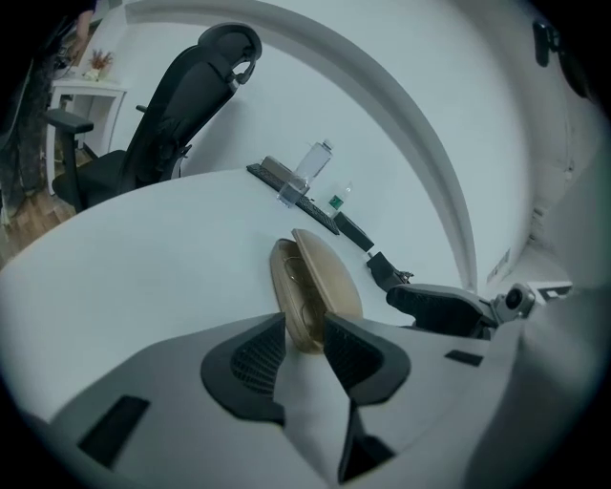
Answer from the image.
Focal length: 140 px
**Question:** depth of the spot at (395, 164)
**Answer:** around 27.1 inches

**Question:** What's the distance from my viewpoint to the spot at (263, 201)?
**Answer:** around 13.7 inches

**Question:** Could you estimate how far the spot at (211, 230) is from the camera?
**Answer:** around 6.6 inches

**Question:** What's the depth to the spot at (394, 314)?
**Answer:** around 15.6 inches

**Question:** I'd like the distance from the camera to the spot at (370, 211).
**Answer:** around 32.9 inches

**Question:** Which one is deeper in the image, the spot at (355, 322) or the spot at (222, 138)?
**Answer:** the spot at (222, 138)

